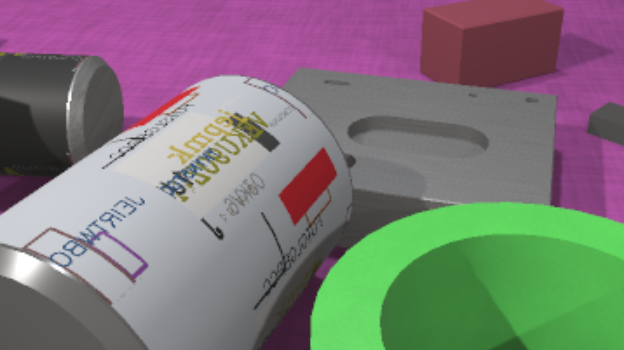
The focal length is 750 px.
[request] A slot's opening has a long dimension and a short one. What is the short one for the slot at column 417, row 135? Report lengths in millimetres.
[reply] ~30 mm
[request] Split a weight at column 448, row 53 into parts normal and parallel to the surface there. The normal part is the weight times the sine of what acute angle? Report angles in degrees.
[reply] ~0 degrees
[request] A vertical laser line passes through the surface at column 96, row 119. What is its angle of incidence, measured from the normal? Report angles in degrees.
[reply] ~90 degrees
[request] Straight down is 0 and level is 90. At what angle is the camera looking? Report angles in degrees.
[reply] ~59 degrees
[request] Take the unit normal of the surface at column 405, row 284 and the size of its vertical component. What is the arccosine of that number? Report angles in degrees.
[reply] ~89 degrees
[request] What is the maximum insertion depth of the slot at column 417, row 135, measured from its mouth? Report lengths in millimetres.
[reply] ~6 mm
